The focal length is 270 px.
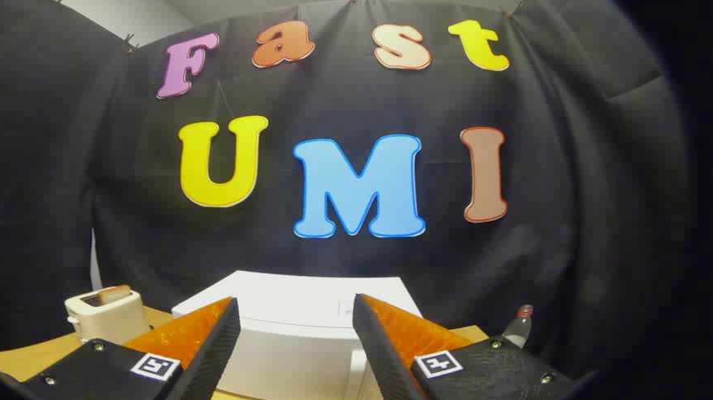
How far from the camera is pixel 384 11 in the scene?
2.522 feet

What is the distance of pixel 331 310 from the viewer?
0.417m

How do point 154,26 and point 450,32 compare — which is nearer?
point 450,32

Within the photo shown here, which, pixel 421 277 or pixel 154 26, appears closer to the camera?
pixel 421 277

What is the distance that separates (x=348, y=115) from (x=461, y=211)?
430 mm

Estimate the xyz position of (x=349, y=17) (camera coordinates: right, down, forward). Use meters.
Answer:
(0.020, -0.761, 0.766)

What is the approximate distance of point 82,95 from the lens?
0.549 meters

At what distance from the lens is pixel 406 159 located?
2.268 feet

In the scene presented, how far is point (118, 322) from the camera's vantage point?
382 mm

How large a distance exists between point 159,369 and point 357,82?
0.822m

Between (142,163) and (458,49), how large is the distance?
1.194 meters

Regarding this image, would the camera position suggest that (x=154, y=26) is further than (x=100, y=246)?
Yes

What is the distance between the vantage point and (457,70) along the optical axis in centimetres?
73.1

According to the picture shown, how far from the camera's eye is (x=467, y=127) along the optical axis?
2.308 feet

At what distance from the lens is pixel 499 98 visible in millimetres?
717

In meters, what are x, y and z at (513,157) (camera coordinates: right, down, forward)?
(0.480, -0.138, 0.699)

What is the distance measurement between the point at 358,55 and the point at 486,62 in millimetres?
452

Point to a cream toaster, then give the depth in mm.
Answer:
[104,312], 342 mm

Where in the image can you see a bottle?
(517,328)

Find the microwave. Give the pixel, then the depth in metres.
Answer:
(300, 346), 0.326 metres
